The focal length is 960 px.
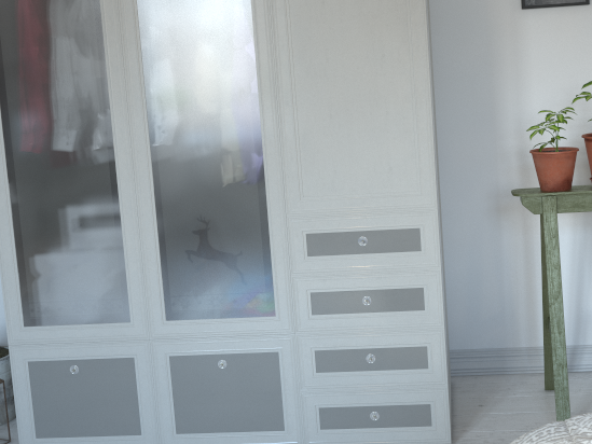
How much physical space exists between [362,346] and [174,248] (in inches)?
109

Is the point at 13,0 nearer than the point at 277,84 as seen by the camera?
No

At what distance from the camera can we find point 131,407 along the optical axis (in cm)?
323

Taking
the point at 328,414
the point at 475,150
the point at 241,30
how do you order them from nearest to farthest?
the point at 328,414 → the point at 475,150 → the point at 241,30

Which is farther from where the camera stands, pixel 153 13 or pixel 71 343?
pixel 153 13

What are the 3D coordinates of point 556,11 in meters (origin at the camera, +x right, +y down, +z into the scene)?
(0.98, -0.79, 3.49)

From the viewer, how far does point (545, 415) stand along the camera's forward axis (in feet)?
10.7

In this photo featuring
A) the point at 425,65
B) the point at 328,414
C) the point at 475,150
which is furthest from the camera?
the point at 475,150

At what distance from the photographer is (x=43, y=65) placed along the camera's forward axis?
19.3 ft

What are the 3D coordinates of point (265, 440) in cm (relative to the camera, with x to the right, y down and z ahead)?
(-10, 71, 317)

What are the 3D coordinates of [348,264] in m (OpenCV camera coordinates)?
(0.17, 0.13, 3.03)

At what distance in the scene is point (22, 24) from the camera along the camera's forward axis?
597 cm

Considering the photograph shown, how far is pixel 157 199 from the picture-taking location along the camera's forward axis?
5.94 metres

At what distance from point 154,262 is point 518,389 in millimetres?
1424

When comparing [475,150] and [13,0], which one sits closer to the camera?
[475,150]

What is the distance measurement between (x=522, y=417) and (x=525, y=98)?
1182mm

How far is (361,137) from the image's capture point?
2.95 meters

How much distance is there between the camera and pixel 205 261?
545 cm

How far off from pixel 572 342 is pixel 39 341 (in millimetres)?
1974

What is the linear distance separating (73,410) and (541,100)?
6.57ft

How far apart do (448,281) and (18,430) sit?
1639 millimetres

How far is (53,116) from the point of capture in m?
5.82

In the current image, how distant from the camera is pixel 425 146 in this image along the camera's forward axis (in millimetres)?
2923
